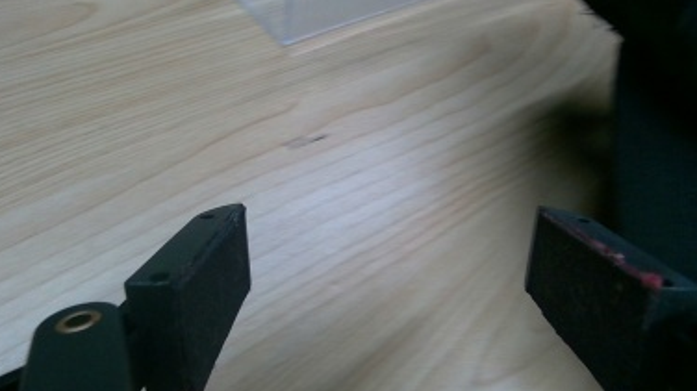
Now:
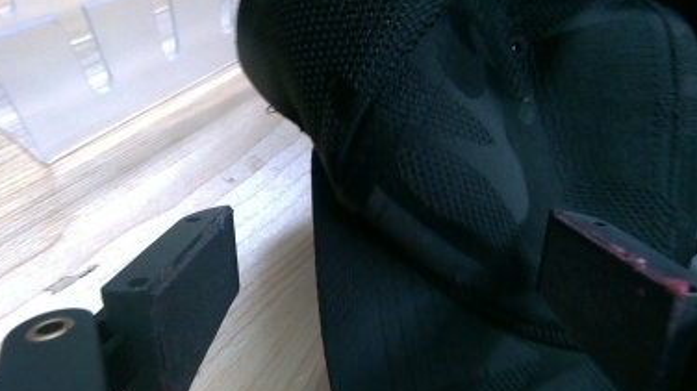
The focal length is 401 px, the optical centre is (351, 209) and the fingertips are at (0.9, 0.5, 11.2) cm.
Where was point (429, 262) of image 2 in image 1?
out of view
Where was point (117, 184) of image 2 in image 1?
[343, 72]
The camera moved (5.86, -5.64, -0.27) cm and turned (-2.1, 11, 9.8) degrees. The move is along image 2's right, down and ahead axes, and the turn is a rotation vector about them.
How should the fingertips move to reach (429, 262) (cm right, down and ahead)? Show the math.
Match in image 1: out of view, so can't triangulate
Depth by eye ≈ 12.5 cm
Right of the camera = (x - centre x) * depth / focal length = (429 - 351) * 12.5 / 401 = 2.4 cm
Down from the camera = (y - centre y) * depth / focal length = (262 - 209) * 12.5 / 401 = 1.7 cm
Offset = (right, down, depth) - fingertips = (2.4, 1.7, 12.5) - (0.9, 0.5, 11.2) = (1.5, 1.2, 1.3) cm
Between the fingers? maybe
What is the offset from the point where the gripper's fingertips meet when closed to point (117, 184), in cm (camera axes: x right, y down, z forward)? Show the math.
Match in image 1: (343, 72)
Lens distortion: small
Corrected for the turn = (343, 72) rotated by (2.1, -11, -9.8) degrees = (239, 61)
Parallax in y = 61 - 184 = -123 px
Pixels from centre = 61 - 209 = -148 px
Depth = (focal length * move down - pixels from centre * move ahead) / parallax = (401 * (-5.64) - (-148) * (-0.27)) / (-123) = (-2261.64 - 39.96) / (-123) = -2301.6 / (-123) = 18.7 cm
Right of the camera = (x - centre x) * depth / focal length = (117 - 351) * 18.7 / 401 = -10.9 cm
Down from the camera = (y - centre y) * depth / focal length = (184 - 209) * 18.7 / 401 = -1.2 cm
Offset = (right, down, depth) - fingertips = (-10.9, -1.2, 18.7) - (0.9, 0.5, 11.2) = (-11.8, -1.7, 7.5) cm
Between the fingers? no
